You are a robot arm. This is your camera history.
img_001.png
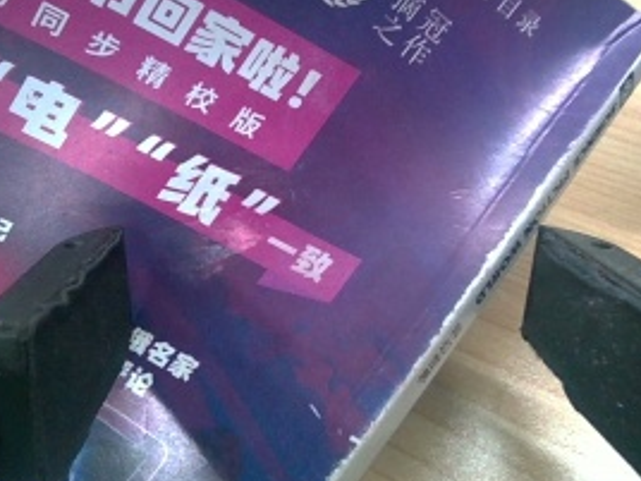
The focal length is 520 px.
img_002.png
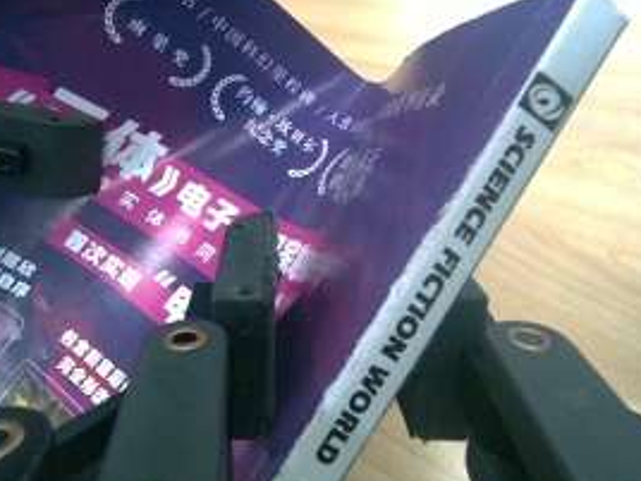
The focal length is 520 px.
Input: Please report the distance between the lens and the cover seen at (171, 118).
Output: 14.9 centimeters
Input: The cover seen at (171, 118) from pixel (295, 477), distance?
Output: 11.5 centimeters
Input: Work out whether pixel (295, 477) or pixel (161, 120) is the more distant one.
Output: pixel (161, 120)
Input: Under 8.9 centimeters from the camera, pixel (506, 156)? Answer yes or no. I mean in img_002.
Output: yes
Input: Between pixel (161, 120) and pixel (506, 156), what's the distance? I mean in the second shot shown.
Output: 11.3 centimeters
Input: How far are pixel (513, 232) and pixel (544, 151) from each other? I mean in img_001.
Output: 2.0 centimeters
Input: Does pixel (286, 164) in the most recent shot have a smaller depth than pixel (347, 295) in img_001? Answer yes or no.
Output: no
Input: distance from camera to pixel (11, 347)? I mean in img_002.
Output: 14.1 centimeters
